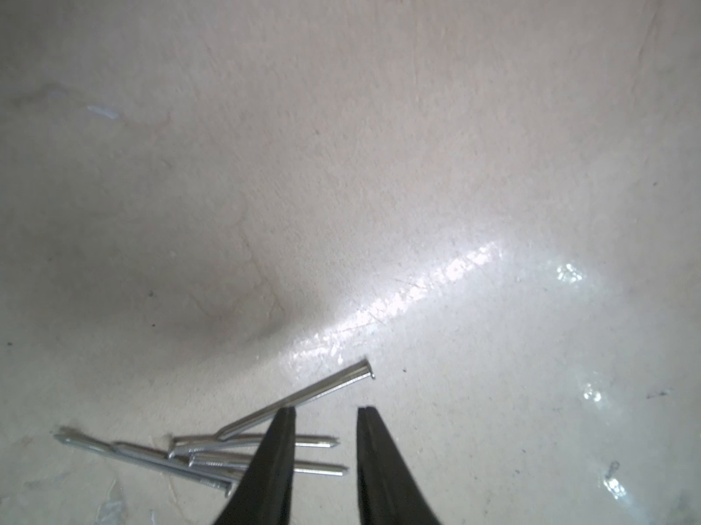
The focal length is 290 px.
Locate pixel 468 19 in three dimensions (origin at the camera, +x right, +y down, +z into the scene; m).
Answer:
(0.041, -0.079, 0.103)

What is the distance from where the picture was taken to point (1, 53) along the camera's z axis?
79 millimetres

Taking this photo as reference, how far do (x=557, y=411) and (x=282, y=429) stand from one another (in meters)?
0.15

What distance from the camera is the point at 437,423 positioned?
14.8 cm

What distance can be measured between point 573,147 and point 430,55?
0.07m

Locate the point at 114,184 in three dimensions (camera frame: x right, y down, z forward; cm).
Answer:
(-8.0, -2.5, 9.4)

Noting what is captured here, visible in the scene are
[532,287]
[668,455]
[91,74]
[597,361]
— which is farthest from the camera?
[668,455]

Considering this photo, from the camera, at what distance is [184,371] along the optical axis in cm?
11.6

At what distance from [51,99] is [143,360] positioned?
0.09m

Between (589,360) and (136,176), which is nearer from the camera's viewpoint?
(136,176)

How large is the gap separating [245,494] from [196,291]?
0.234 feet

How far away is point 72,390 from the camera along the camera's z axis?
109 mm

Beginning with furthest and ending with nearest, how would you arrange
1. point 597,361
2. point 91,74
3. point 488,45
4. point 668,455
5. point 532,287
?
point 668,455 > point 597,361 > point 532,287 > point 488,45 > point 91,74

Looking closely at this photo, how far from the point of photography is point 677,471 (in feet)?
0.64

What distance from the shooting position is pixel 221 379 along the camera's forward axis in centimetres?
12.0

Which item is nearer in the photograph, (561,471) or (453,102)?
(453,102)

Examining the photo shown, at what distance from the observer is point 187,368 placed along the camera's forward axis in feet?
0.38

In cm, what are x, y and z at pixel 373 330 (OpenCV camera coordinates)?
(0.9, 2.7, 12.8)

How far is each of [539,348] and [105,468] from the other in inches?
7.91

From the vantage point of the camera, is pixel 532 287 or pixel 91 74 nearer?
pixel 91 74

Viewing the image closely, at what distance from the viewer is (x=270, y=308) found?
0.381 ft

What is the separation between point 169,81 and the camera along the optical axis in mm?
89

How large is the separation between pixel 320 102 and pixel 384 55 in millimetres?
27
